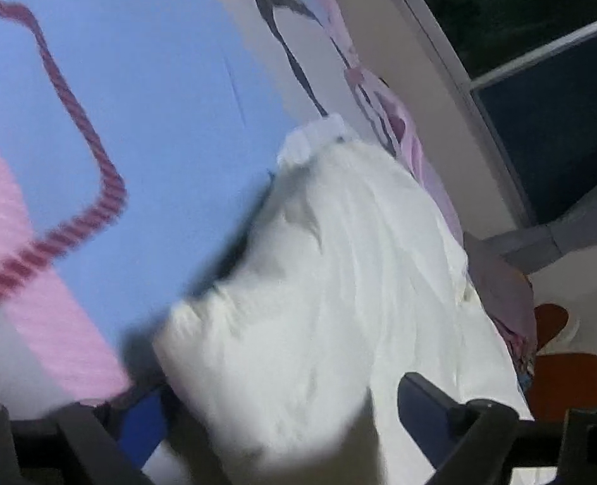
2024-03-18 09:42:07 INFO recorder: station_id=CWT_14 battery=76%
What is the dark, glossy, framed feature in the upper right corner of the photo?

A window

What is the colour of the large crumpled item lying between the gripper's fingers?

The large crumpled item is white.

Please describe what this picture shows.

The picture shows a tilted close view of a bunched white cloth on a blue, pink and grey patterned fabric, with gripper fingers at the bottom edge and a dark window in the background.

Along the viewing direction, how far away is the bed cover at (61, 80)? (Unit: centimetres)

13.8 cm

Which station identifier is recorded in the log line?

CWT_14

